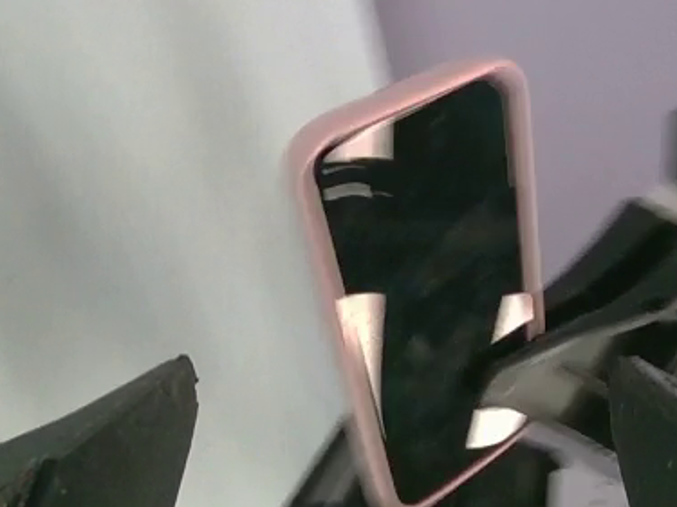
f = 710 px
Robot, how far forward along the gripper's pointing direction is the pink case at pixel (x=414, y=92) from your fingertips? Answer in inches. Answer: 2.9 inches
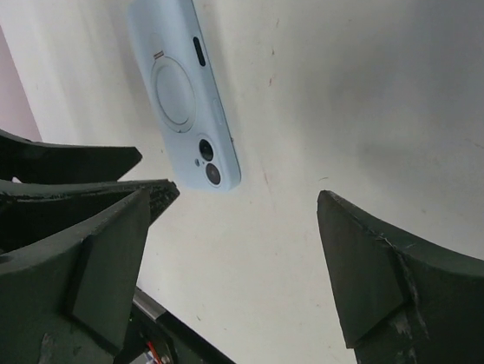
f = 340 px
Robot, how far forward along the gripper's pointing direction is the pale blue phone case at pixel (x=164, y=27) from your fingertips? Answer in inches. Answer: 5.5 inches
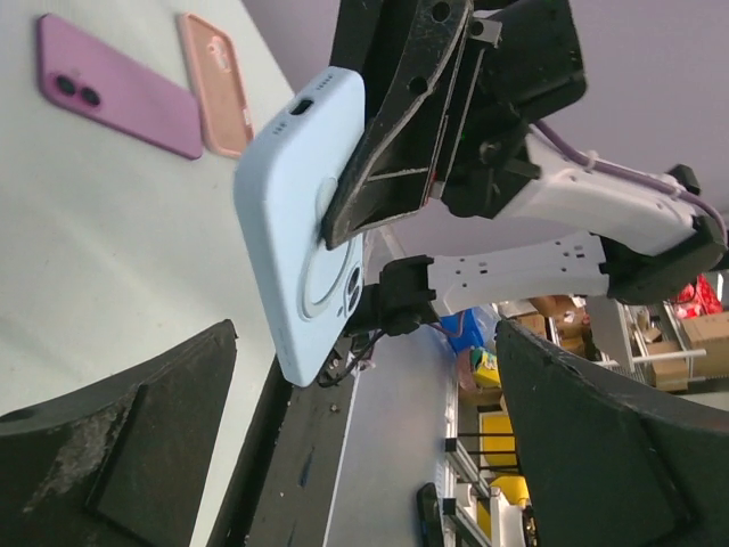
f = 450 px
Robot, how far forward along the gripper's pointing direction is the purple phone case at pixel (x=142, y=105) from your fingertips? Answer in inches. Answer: 10.9 inches
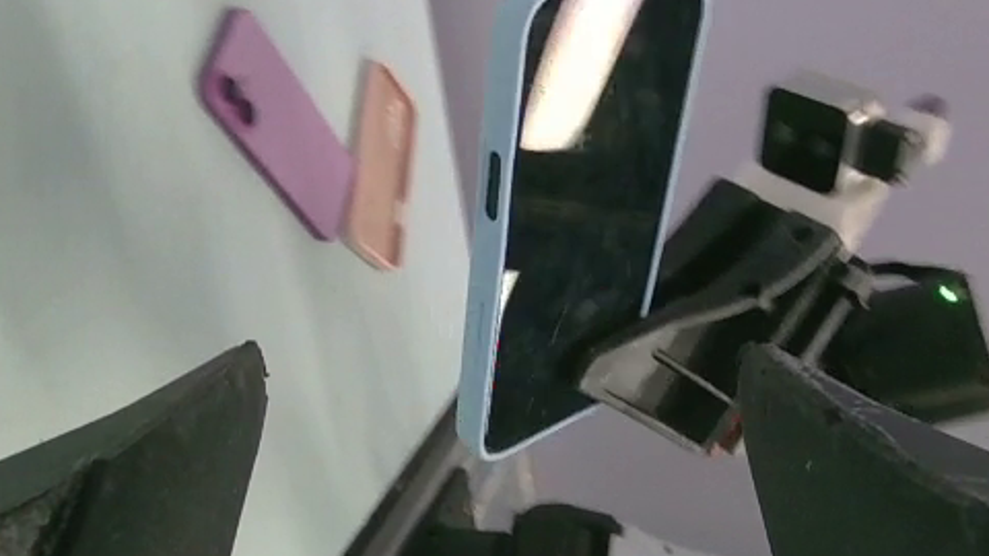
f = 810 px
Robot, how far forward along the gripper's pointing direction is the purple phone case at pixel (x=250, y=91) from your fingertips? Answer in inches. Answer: 11.0 inches
